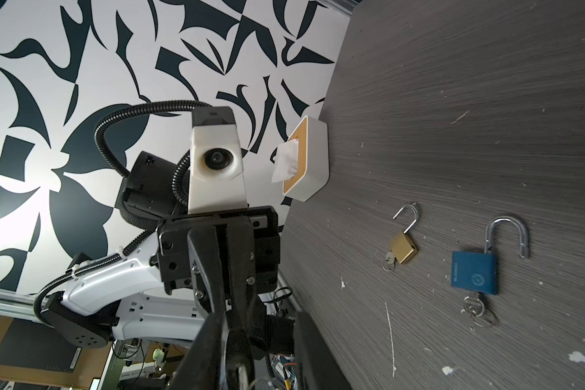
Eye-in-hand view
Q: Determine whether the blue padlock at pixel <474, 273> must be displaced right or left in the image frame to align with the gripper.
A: left
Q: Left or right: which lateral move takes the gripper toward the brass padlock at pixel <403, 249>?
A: right
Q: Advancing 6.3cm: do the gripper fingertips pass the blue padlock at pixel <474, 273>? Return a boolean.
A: false
